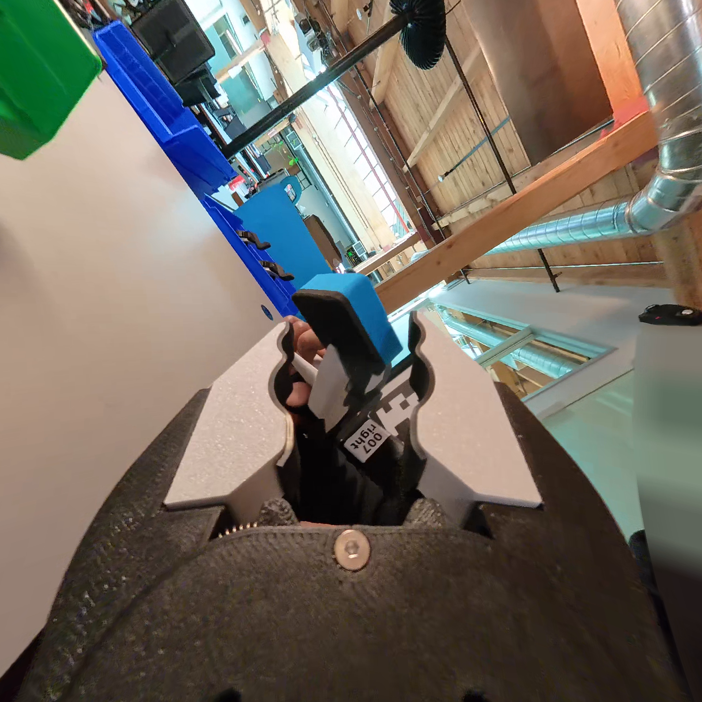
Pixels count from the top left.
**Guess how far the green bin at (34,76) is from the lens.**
Roughly 6.6 inches

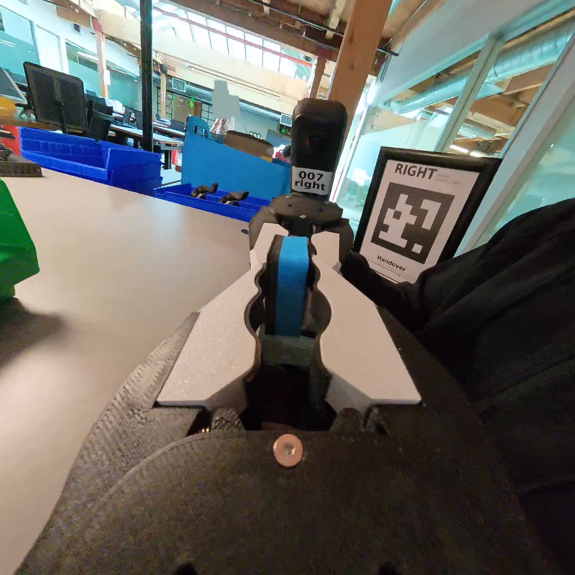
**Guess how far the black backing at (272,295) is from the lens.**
Roughly 5.1 inches

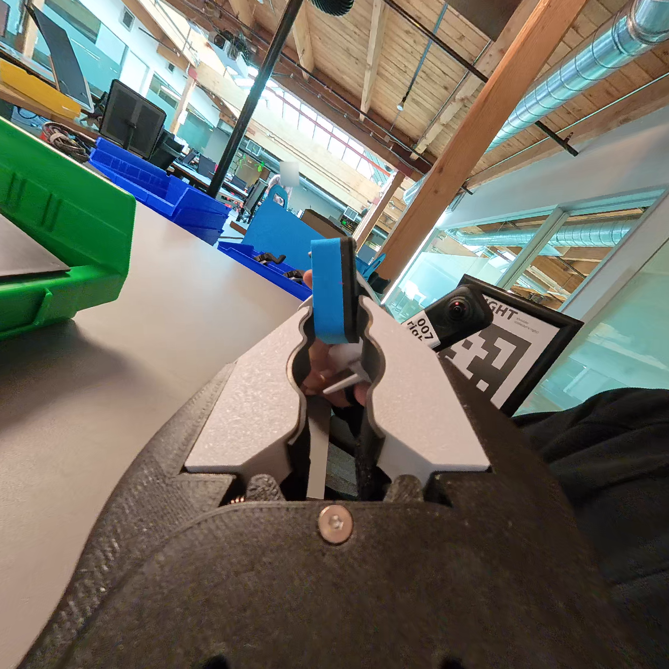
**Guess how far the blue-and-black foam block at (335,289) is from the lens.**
Roughly 5.3 inches

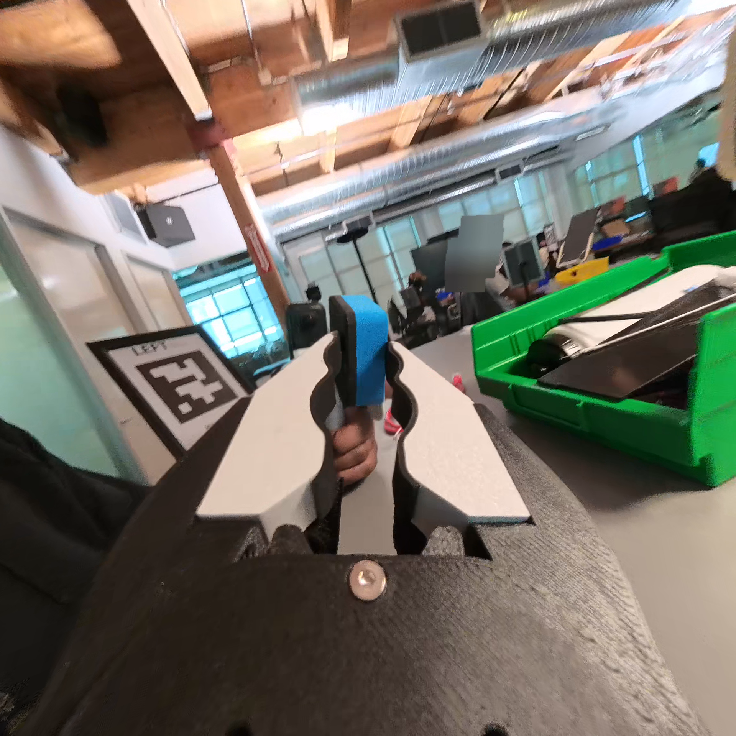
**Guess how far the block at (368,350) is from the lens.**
Roughly 5.6 inches

